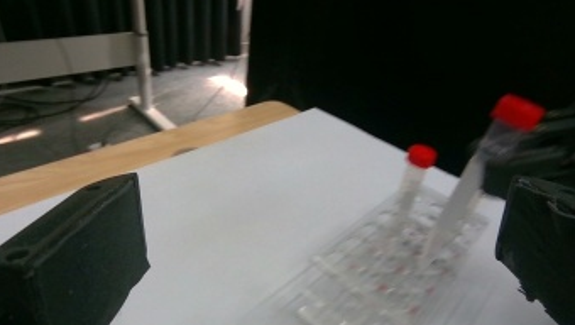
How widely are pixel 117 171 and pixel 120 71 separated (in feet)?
6.366

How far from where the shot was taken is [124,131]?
166.6 centimetres

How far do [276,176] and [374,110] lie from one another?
986 mm

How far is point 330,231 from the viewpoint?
1.285ft

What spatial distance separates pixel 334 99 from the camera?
4.959 feet

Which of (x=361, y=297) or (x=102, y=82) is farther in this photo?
(x=102, y=82)

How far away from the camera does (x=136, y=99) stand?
1883mm

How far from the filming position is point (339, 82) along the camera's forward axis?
146.2cm

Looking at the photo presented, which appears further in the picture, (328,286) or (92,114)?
(92,114)

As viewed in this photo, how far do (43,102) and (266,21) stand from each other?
118.1 centimetres

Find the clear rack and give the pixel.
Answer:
(367, 302)

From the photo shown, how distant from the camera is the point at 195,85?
219.6 cm

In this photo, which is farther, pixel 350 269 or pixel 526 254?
pixel 350 269

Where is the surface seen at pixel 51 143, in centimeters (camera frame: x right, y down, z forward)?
(-97.5, -8.0, 150.9)

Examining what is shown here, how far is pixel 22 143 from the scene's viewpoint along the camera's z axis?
58.39 inches

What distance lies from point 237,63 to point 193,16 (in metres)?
0.443

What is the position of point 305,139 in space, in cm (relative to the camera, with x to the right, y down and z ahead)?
(2.7, -3.4, 55.5)

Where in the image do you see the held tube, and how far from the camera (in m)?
(476, 175), 0.208 m

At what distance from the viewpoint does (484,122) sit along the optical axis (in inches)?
42.28
